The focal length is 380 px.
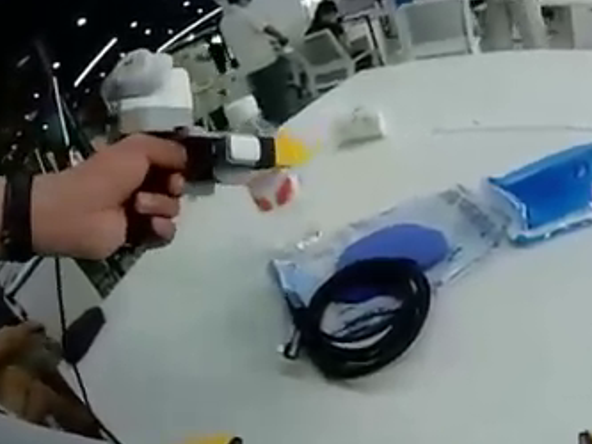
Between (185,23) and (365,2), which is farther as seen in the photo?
(185,23)

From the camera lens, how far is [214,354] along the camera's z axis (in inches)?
13.64

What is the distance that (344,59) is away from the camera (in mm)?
2876

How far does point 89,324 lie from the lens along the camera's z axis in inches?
20.23

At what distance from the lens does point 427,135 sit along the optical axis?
0.54 metres

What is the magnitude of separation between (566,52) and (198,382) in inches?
41.74

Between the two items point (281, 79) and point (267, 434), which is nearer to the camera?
point (267, 434)

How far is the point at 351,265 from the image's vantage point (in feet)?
1.07

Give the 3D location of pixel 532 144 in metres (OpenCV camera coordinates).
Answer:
(0.293, -0.112, 0.408)

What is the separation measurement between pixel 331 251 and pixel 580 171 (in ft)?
0.85

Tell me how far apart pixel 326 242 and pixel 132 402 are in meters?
0.28

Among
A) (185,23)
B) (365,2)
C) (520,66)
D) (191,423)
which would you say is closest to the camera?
(191,423)

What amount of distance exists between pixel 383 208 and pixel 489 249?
0.15 metres

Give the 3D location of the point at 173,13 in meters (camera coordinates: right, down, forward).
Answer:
(-2.226, -3.383, 5.247)

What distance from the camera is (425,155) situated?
49.1 centimetres

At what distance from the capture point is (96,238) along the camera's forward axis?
0.24 meters

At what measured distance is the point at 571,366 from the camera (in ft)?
0.57

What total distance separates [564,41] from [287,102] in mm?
2561

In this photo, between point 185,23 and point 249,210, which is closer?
point 249,210

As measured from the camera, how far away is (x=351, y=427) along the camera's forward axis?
8.66 inches

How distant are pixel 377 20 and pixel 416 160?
3.53 m

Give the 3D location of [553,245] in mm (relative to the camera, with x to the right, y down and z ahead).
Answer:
(213, 15, 262)

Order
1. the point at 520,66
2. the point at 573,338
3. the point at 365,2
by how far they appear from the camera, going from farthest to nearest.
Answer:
the point at 365,2 → the point at 520,66 → the point at 573,338
